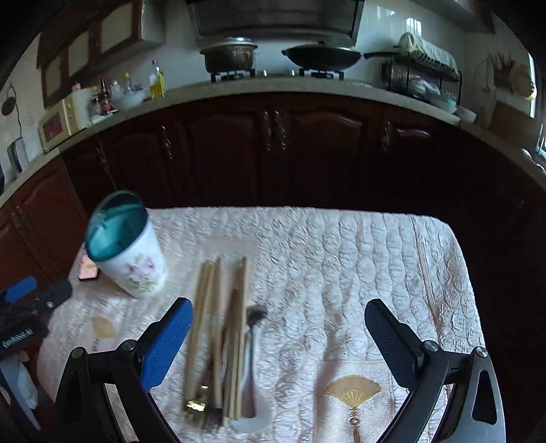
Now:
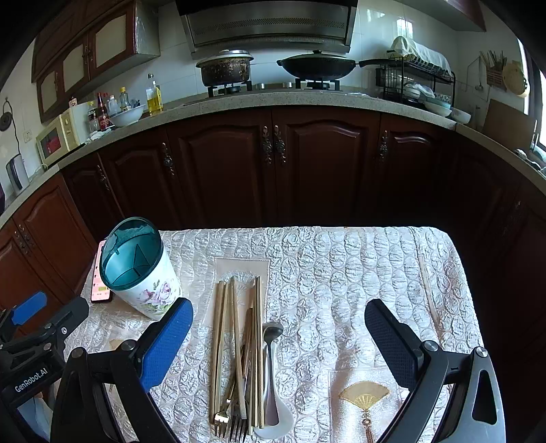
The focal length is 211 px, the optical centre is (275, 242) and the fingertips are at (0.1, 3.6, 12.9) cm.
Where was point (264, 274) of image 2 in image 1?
[252, 255]
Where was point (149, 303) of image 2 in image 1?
[131, 278]
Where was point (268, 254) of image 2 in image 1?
[258, 234]
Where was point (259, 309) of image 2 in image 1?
[244, 291]
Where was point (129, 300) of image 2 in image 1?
[111, 274]
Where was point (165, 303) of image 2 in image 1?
[147, 279]
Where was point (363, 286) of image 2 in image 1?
[358, 272]
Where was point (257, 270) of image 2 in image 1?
[245, 250]
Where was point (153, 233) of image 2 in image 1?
[140, 207]
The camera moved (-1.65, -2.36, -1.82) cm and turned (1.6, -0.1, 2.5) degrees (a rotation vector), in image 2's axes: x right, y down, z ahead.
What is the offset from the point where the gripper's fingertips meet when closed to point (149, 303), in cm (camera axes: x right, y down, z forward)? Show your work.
Match in image 1: (131, 278)
Lens distortion: too large to triangulate
Depth by eye ≈ 26.8 cm
Right of the camera ≈ -18.9 cm
Down from the camera ≈ 9.2 cm
Offset = (right, down, depth) - fingertips = (-18.9, 9.2, 26.8) - (0.1, 3.6, 12.9) = (-19.0, 5.6, 13.9) cm
Between the fingers? no
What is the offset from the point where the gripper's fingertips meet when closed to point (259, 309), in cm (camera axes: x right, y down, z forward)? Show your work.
Match in image 1: (244, 291)
Lens distortion: small
With the camera's turn undone = (244, 291) rotated by (-1.6, 0.1, -2.5) degrees = (246, 299)
Parallax in x = 246 - 259 = -13 px
Pixels from centre = 246 - 275 = -29 px
Depth = (focal length * move right - pixels from centre * move ahead) / parallax = (211 * (-1.65) - (-29) * (-1.82)) / (-13) = (-348.15 - 52.78) / (-13) = -400.93 / (-13) = 30.8 cm
Right of the camera ≈ -2.3 cm
Down from the camera ≈ 10.2 cm
Offset = (right, down, depth) - fingertips = (-2.3, 10.2, 30.8) - (0.1, 3.6, 12.9) = (-2.4, 6.6, 17.9) cm
Between the fingers? no
